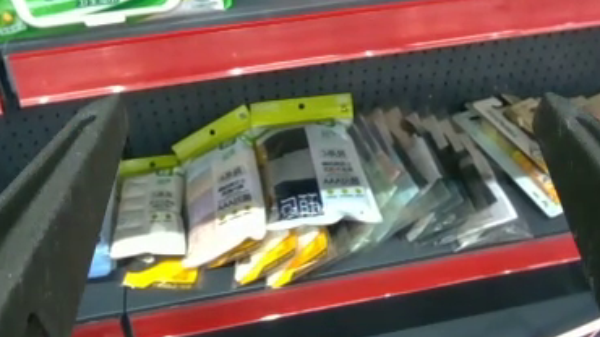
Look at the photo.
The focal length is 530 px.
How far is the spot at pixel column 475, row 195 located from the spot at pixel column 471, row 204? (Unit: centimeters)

Estimated: 1.9 cm.

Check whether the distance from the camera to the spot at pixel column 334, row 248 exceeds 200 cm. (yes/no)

No.

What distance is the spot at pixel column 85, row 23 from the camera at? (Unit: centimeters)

I'd say 35.6 cm.

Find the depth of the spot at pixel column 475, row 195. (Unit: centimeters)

Maybe 72.0 cm.

